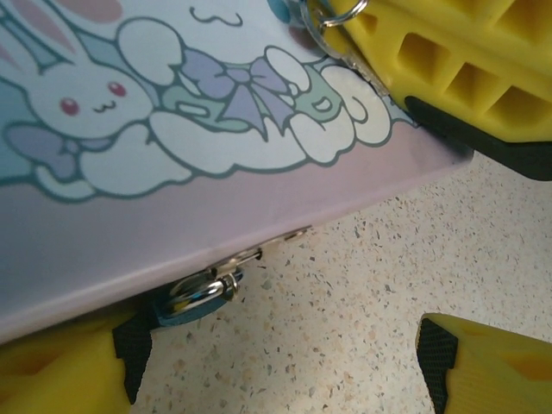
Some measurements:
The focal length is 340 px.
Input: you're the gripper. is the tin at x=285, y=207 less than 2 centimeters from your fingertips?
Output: no
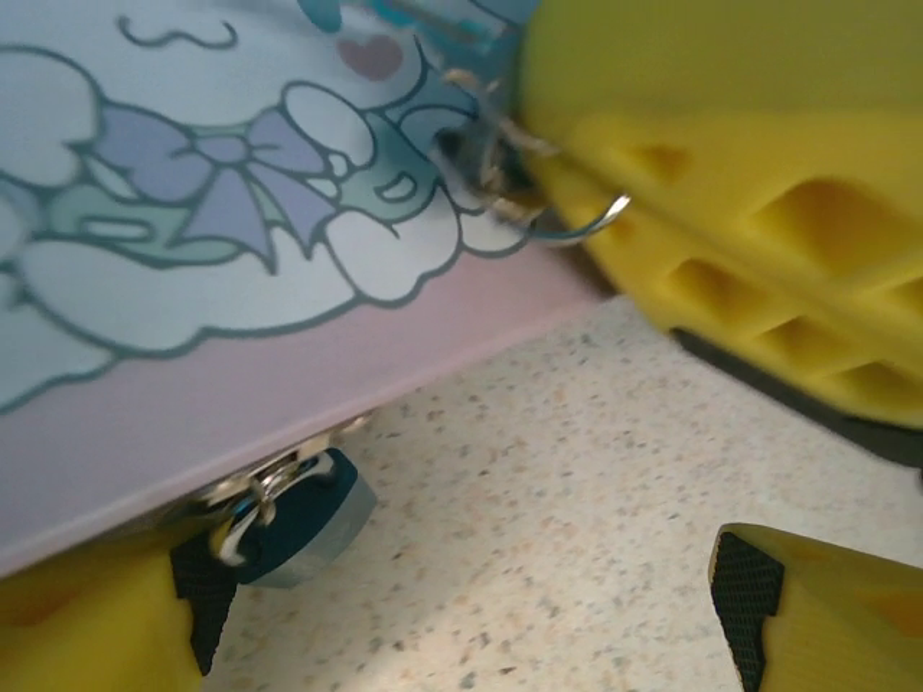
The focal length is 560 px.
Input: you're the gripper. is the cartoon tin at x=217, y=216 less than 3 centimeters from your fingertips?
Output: no
